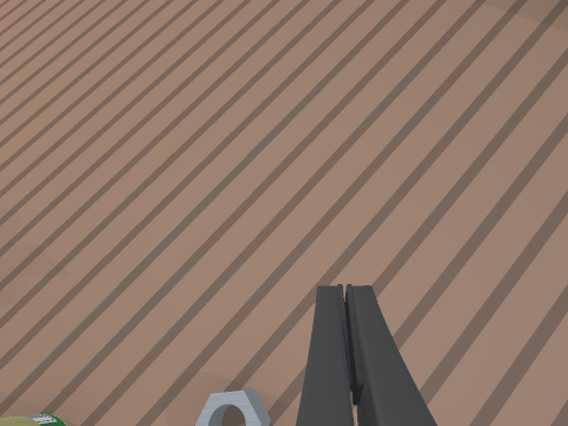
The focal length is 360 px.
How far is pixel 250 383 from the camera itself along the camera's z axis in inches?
9.88

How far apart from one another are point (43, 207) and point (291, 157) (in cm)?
25.0

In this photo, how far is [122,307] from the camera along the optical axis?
0.993 feet

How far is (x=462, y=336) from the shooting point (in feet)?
0.741

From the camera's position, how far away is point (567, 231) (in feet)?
0.765

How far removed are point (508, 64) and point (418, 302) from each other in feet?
0.728

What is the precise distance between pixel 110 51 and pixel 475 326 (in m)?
0.479

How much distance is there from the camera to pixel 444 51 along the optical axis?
1.054 feet

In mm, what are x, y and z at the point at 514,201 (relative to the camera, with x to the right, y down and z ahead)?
(167, -8, 251)

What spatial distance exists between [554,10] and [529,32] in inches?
1.34

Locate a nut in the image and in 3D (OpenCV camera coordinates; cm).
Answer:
(238, 398), at (-2.8, 11.6, 23.0)

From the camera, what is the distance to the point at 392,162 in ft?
0.951

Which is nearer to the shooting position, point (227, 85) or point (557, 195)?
point (557, 195)

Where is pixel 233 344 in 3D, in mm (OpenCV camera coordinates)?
(-36, 95, 265)

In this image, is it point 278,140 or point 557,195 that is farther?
point 278,140

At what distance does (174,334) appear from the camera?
0.281 metres

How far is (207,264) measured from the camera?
0.977ft
